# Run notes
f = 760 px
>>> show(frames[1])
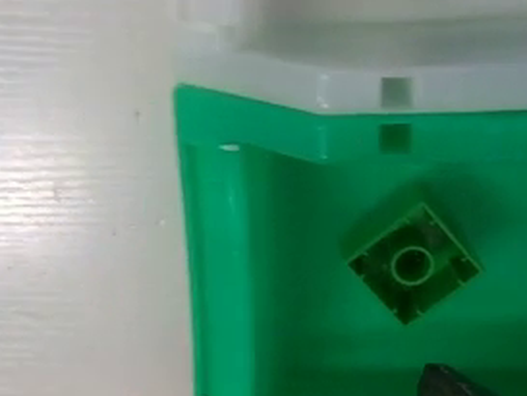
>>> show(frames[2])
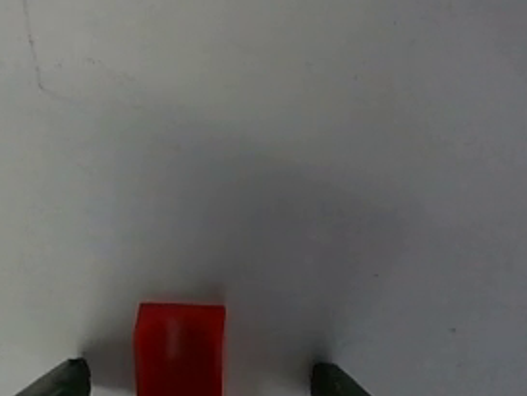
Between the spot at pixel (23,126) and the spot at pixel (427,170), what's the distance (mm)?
~62 millimeters

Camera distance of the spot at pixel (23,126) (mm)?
~115 millimeters

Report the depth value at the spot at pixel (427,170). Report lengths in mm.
~118 millimeters

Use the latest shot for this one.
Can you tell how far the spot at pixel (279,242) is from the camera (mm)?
~127 millimeters

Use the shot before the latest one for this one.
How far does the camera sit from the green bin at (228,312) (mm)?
~227 millimeters

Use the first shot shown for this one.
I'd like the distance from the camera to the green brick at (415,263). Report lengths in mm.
~238 millimeters

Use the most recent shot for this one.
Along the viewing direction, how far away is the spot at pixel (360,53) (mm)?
~107 millimeters

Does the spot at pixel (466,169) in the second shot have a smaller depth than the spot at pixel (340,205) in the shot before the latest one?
Yes

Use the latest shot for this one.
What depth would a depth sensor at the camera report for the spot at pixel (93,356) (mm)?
~145 millimeters

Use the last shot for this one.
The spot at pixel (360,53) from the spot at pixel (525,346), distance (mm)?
~67 millimeters

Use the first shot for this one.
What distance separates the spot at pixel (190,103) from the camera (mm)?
~209 millimeters

